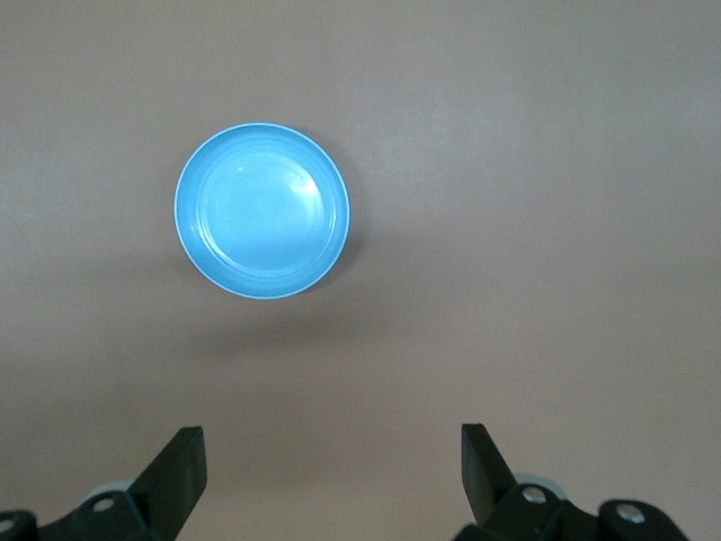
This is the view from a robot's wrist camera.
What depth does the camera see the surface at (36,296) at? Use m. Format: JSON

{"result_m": 0.530}

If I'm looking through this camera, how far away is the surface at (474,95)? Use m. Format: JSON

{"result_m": 0.491}

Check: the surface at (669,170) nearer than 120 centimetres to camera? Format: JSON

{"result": true}

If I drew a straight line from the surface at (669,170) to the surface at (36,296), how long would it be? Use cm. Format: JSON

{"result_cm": 77.4}

